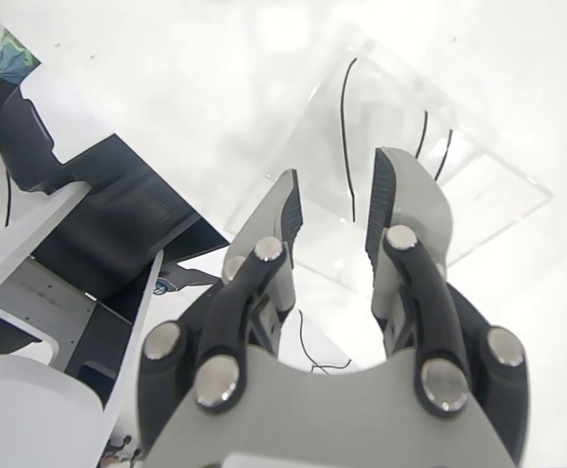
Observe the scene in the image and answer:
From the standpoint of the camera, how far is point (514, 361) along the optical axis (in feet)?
0.211

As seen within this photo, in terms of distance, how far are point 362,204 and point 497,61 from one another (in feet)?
0.314

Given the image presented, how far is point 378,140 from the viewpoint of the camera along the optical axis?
5.34 inches

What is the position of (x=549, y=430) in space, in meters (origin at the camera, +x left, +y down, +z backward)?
(-0.296, 0.213, -0.337)

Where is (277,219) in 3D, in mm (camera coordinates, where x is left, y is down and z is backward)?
(1, -6, -101)

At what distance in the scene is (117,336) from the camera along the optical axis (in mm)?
651

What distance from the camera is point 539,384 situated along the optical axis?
0.896 feet

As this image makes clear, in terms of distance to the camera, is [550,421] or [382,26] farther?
[550,421]

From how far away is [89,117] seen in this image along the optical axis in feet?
1.802

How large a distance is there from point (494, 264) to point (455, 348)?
15.2cm

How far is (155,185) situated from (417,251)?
0.642 metres

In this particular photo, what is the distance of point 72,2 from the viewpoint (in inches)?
4.75

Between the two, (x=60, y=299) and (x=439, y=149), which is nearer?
(x=439, y=149)

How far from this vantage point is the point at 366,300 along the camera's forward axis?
23.1 centimetres

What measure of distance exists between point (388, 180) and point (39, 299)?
0.669 metres

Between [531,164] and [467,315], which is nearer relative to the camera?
[467,315]

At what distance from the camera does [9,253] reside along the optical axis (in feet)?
1.459

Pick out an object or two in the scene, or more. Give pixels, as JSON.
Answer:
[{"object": "shallow clear plastic tray", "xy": [499, 173]}, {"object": "thin black zip ties", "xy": [342, 128]}]
